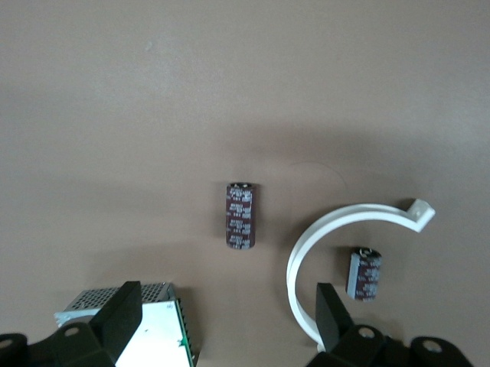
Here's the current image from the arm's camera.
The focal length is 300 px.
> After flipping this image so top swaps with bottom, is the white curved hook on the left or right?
Right.
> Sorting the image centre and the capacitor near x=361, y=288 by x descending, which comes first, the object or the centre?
The object.
